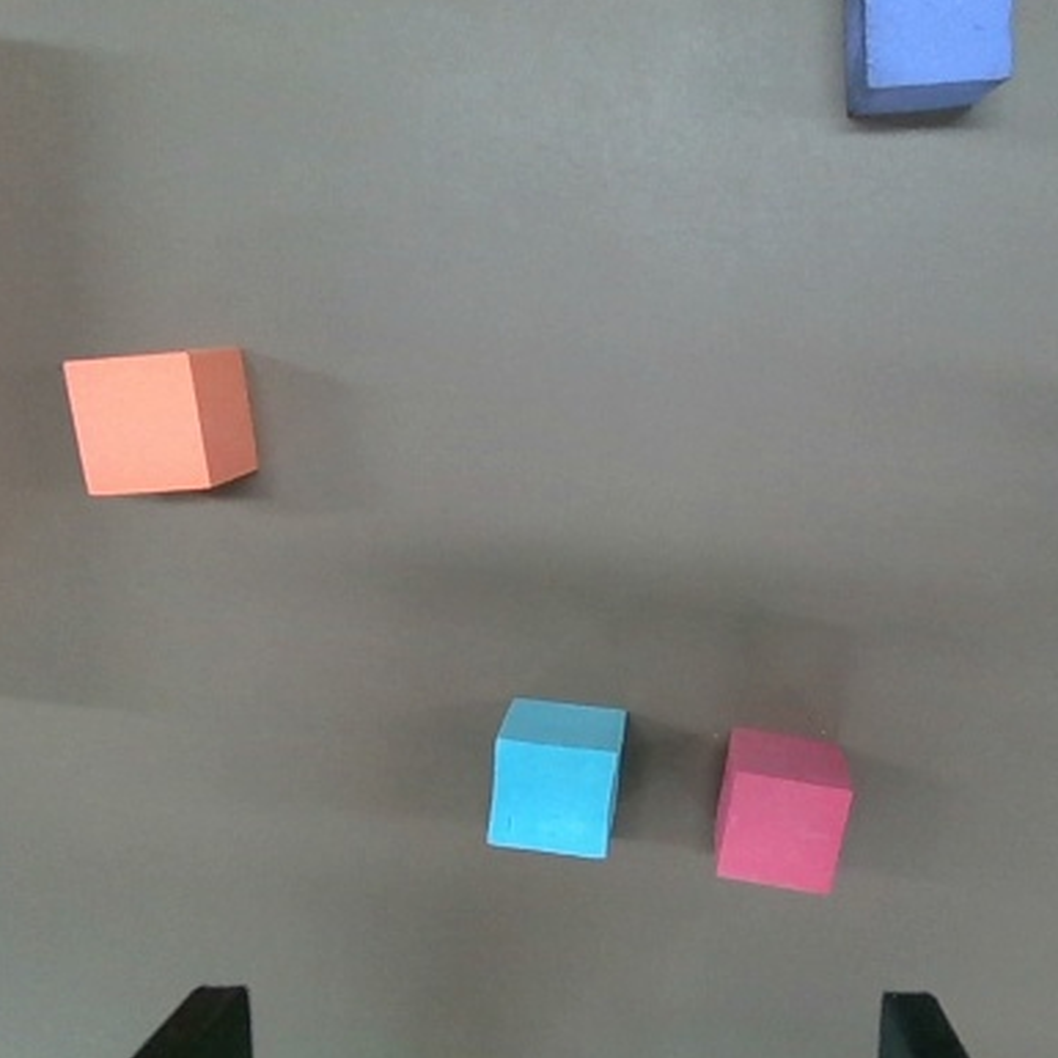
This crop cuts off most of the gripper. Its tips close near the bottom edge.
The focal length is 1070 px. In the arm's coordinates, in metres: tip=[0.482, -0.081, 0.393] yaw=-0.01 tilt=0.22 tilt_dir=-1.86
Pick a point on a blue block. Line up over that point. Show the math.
Blue block: pixel (559, 751)
Spot straight below the gripper: (665, 501)
Gap right in the picture ~ -0.052 m
Gap up in the picture ~ -0.111 m
Picture right, in the arm's axes = (cos(yaw), sin(yaw)) = (cos(-0.01), sin(-0.01)) = (1.000, -0.010)
Picture up, in the arm's axes = (-sin(yaw), cos(yaw)) = (0.010, 1.000)
Move = gap right * picture right + gap up * picture up = -0.052 * (1.000, -0.010) + (-0.111) * (0.010, 1.000) = (-0.053, -0.110) m
Goal = tip + move = (0.482, -0.081) + (-0.053, -0.110) = (0.429, -0.191) m
Distance to move = sqrt((-0.053)**2 + (-0.110)**2) = 0.122 m
Lined up to begin with (within 0.02 m)? 0.122 >= 0.02, so no
